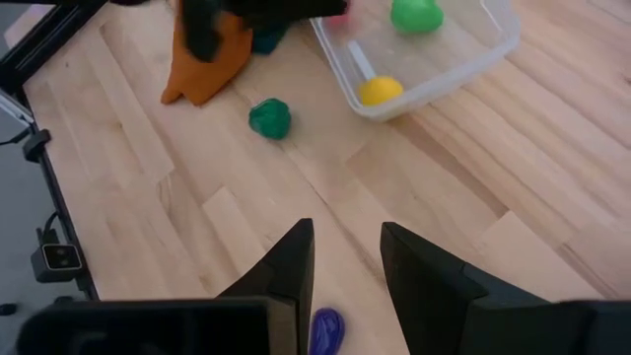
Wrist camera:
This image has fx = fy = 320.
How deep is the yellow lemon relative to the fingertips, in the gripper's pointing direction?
Roughly 10.4 inches ahead of the tips.
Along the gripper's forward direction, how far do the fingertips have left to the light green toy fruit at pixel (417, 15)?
Roughly 12.0 inches.
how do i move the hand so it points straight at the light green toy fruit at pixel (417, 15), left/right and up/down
I'd say 4.1 inches to the right and 4.1 inches up.
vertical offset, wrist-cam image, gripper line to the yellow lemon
Approximately 1.1 inches up.
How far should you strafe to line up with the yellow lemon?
Roughly 2.4 inches to the right.
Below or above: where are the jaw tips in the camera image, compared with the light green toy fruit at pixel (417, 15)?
The jaw tips appear below the light green toy fruit at pixel (417, 15) in the camera image.
